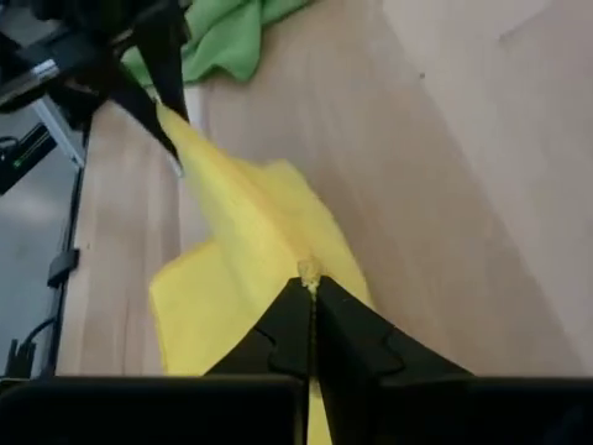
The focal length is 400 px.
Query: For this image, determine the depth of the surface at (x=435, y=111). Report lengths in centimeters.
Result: 26.2
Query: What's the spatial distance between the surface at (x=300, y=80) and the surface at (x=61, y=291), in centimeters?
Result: 35.6
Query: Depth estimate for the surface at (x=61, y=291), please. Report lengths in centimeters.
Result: 44.6
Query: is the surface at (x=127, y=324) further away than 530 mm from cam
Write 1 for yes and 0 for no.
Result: 0
